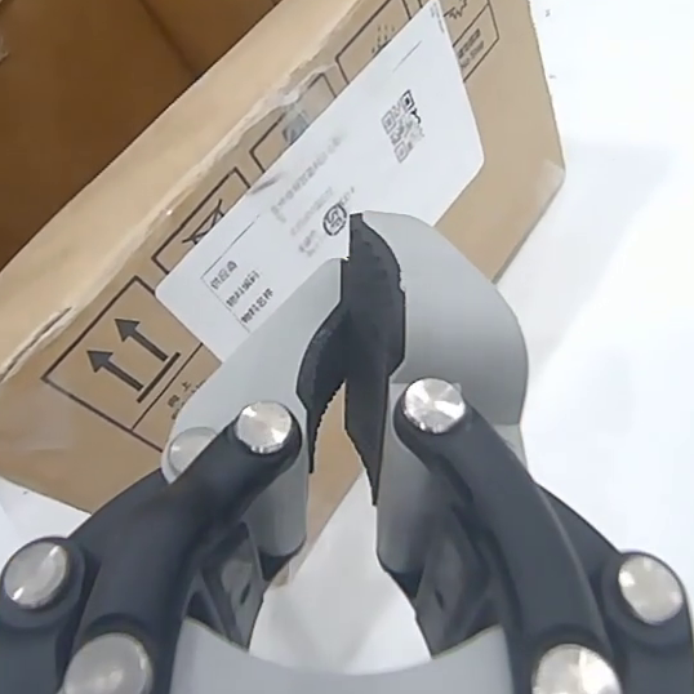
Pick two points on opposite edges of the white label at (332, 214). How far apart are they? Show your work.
True span ≈ 12.5 cm
Endpoints: (208, 346), (461, 79)
Span in the image = sqrt((461 - 208)^2 + (346 - 79)^2) = 368 px
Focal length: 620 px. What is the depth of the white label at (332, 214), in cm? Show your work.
Distance = focal length * true span / span in the image = 620 * 12.5 / 368 = 21.1 cm
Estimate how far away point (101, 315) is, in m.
0.155
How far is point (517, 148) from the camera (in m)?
0.261
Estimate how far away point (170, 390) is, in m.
0.178
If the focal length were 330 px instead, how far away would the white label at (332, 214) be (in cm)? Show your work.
Distance = focal length * true span / span in the image = 330 * 12.5 / 368 = 11.2 cm
